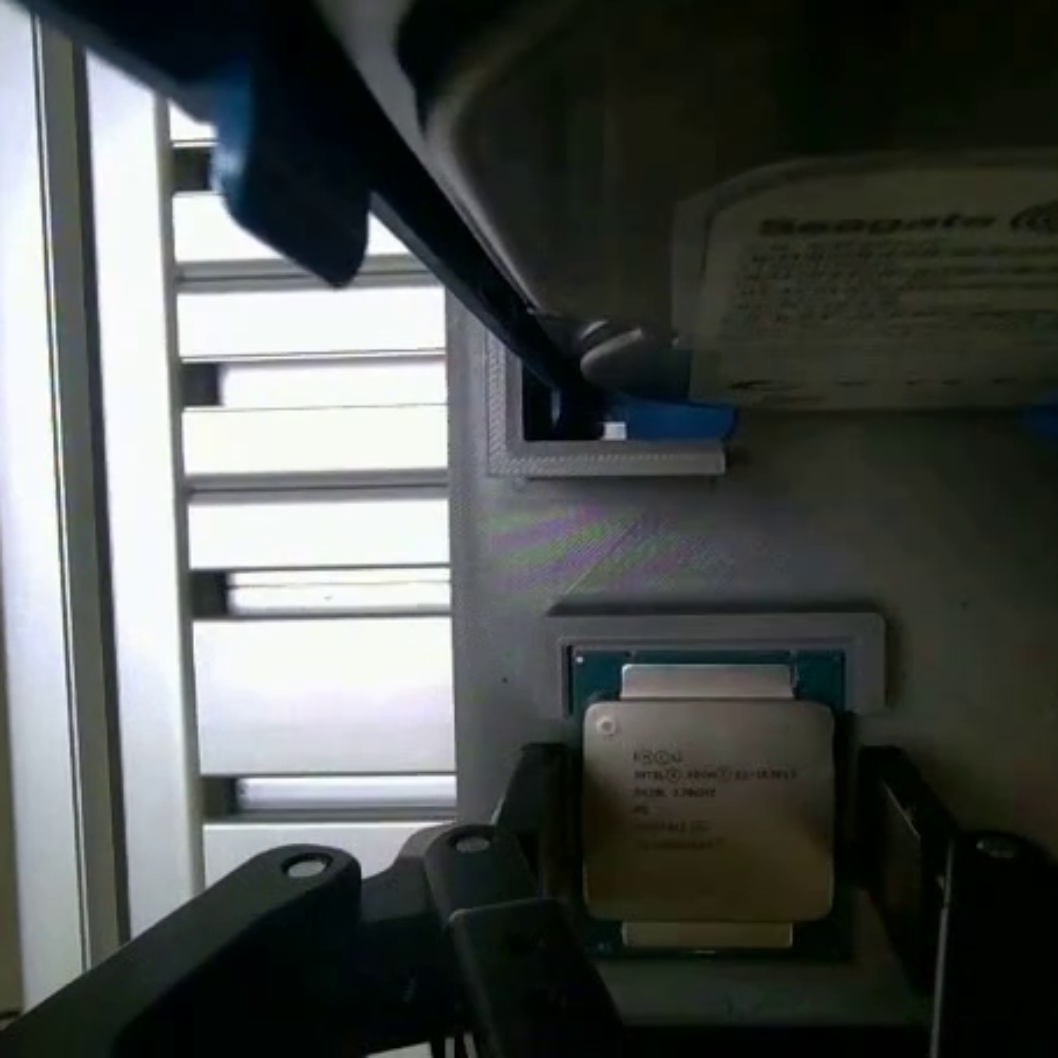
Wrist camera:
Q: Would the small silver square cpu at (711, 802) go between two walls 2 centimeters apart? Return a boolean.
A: False
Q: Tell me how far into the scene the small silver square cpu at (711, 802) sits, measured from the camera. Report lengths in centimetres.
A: ~14.9 centimeters.
